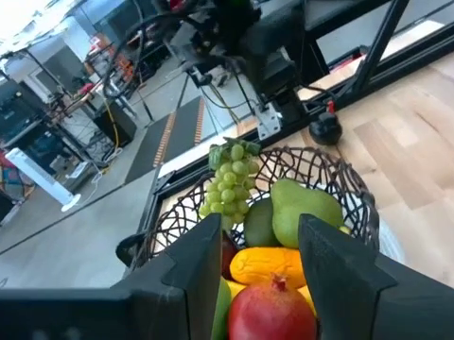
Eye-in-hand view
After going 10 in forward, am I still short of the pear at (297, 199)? No
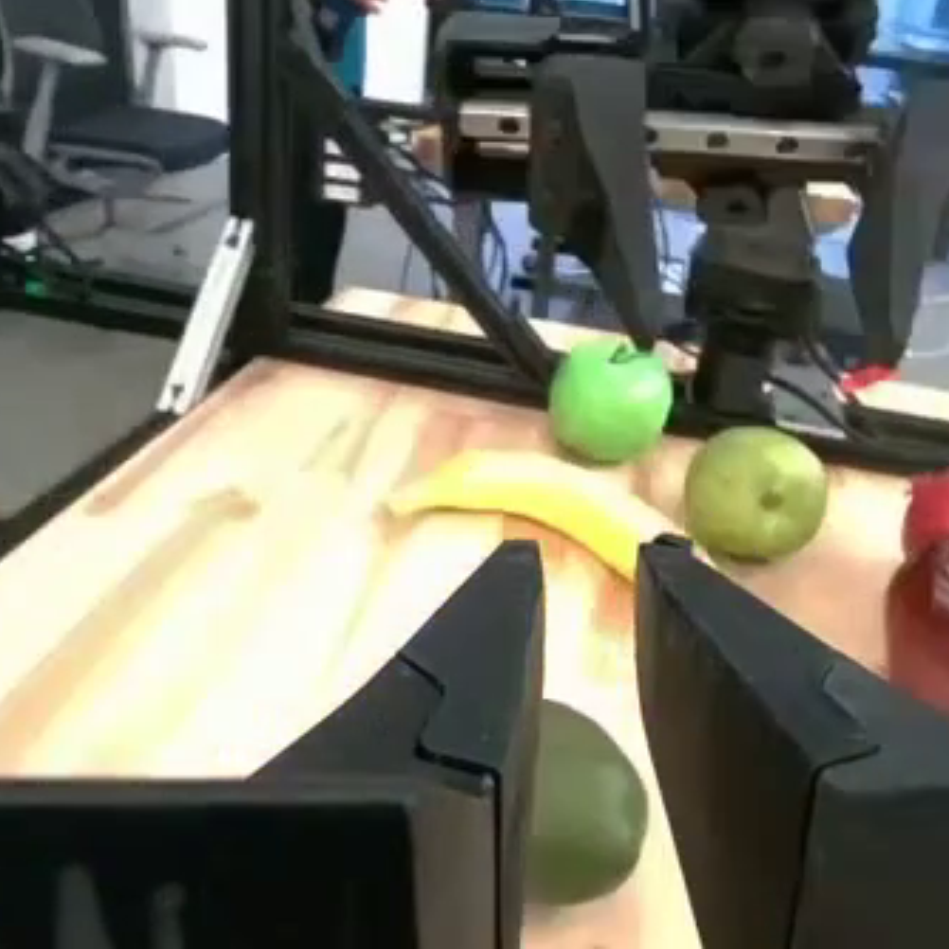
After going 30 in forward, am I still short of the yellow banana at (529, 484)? No
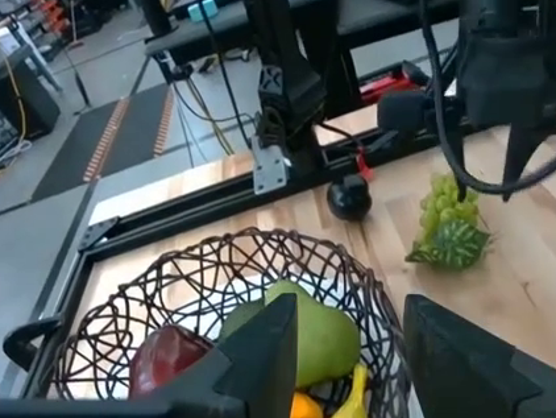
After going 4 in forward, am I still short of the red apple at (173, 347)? Yes
